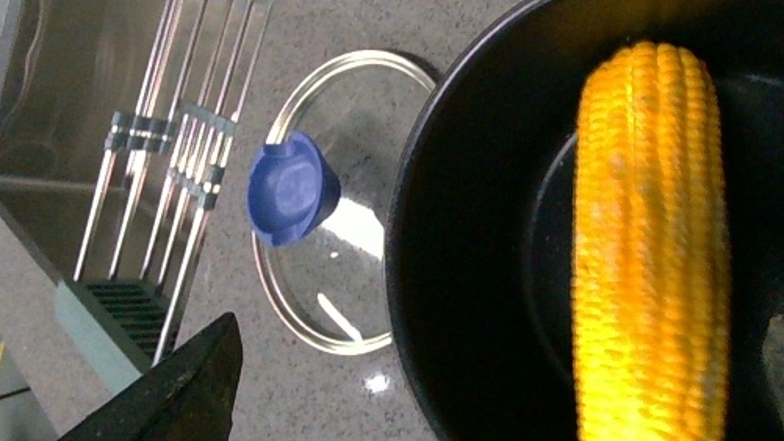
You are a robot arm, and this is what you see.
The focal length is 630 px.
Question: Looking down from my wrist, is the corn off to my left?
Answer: Nope

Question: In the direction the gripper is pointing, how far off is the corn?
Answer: 8.8 cm

